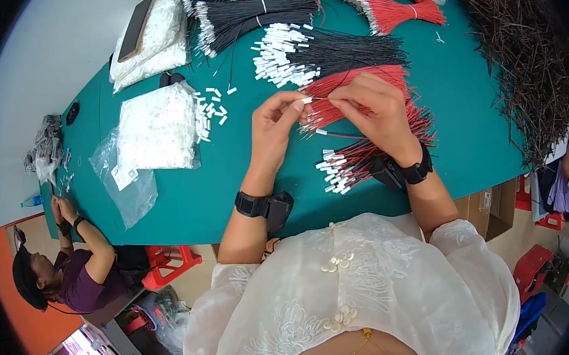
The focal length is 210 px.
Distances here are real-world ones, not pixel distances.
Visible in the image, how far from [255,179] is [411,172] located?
0.745 ft

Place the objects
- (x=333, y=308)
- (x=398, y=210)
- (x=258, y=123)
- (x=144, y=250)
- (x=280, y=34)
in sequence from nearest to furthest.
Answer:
1. (x=333, y=308)
2. (x=258, y=123)
3. (x=280, y=34)
4. (x=398, y=210)
5. (x=144, y=250)

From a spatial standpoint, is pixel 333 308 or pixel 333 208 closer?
pixel 333 308

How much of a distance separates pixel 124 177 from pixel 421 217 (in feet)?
2.145

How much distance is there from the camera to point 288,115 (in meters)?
0.262

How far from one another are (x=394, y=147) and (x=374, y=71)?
0.178 m

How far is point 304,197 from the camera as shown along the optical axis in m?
0.367

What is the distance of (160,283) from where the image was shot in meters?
0.880

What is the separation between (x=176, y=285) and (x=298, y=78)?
1.792m

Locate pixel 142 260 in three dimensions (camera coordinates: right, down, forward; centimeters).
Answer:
(-68.9, 40.0, 75.6)

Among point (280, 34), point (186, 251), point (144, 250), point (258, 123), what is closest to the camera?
point (258, 123)

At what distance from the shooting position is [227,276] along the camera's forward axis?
0.970ft

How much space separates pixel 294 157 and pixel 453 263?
12.08 inches

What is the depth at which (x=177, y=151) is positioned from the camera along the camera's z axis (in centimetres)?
35.6

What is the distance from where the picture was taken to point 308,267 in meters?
0.246

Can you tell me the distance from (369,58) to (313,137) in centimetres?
18.9

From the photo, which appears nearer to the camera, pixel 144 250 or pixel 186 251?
pixel 144 250

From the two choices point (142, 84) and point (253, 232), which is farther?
point (142, 84)

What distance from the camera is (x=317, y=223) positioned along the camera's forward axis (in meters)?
0.373

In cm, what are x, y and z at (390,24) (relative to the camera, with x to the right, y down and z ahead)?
(21.3, -31.4, 28.8)

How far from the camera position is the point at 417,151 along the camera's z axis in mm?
239

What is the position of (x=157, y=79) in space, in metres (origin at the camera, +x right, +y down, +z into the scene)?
(-0.297, -0.228, 0.370)

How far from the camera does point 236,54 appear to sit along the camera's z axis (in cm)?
34.7
